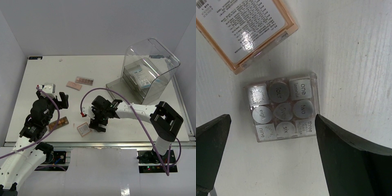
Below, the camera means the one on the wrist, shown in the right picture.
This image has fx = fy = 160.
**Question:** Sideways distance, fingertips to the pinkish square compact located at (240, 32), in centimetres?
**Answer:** 2.7 centimetres left, more or less.

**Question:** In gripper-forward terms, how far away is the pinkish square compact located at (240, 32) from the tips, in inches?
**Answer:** It's 1.9 inches.

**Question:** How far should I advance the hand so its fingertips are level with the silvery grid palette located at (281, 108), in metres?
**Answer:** Close to 0.012 metres.

